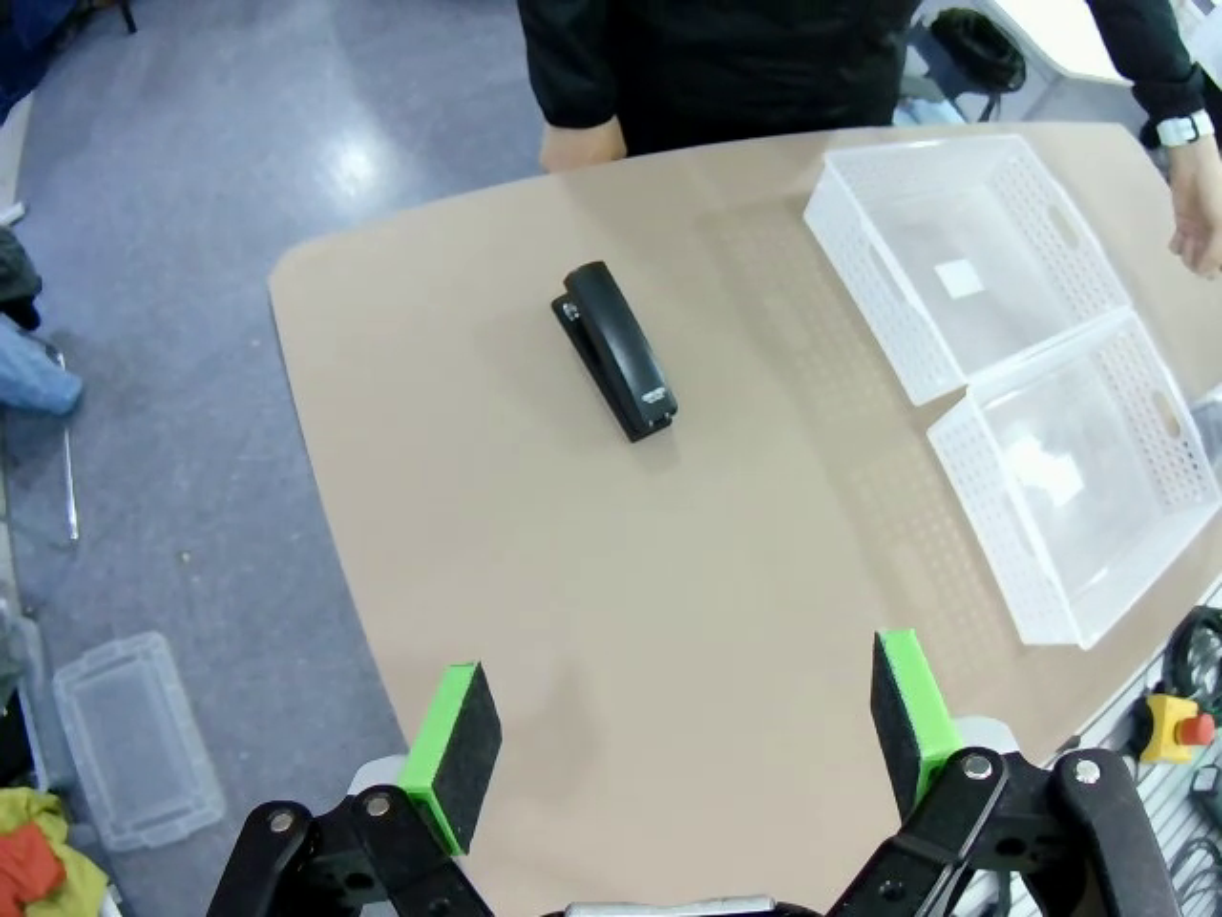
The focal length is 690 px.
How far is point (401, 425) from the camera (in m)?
0.44
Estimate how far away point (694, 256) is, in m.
0.53
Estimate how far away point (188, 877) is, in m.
1.01
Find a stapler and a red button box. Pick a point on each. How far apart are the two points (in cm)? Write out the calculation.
Stapler: pixel (617, 348), depth ≈ 43.5 cm
Red button box: pixel (1184, 728), depth ≈ 55.6 cm
Gap across the image ≈ 75.0 cm
Depth gap = 55.6 − 43.5 = 12.1 cm
Distance = √(gap across the image² + depth gap²) = √(75.0² + 12.1²) = 76.0 cm
